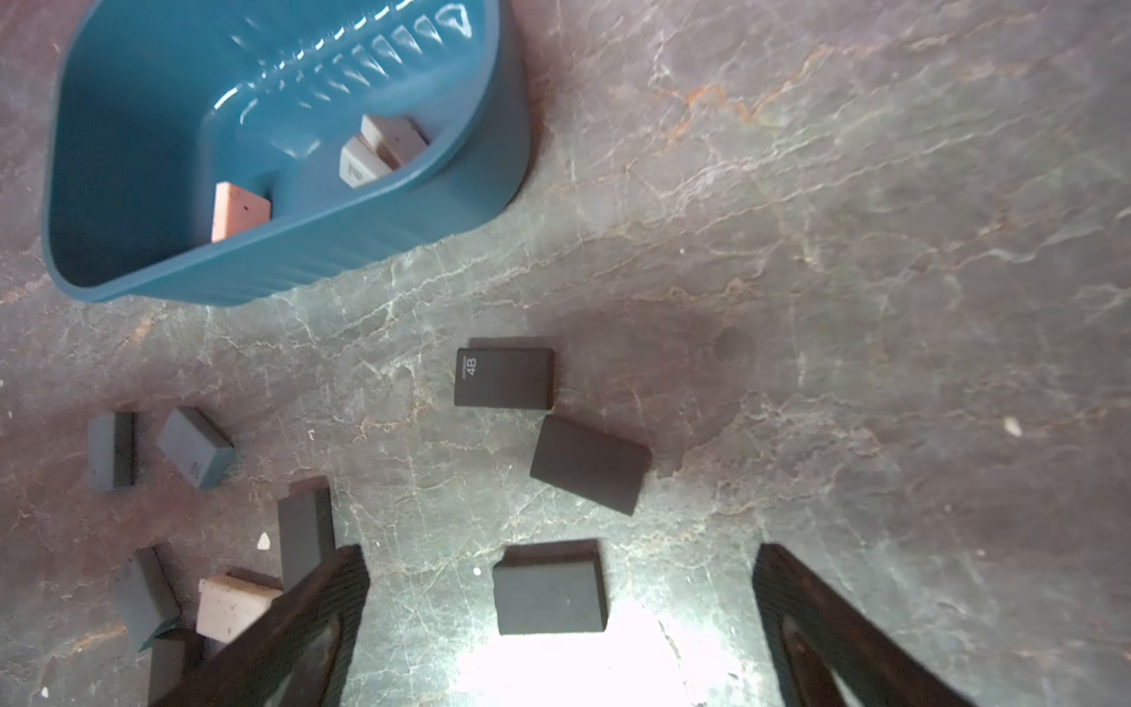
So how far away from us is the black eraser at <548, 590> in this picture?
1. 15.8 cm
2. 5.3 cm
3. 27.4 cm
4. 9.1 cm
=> 1
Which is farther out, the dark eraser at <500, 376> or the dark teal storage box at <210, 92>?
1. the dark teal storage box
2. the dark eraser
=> 1
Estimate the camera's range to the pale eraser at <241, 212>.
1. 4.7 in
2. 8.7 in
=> 2
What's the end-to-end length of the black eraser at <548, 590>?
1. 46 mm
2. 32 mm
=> 1
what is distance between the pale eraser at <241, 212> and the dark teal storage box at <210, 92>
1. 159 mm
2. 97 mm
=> 2
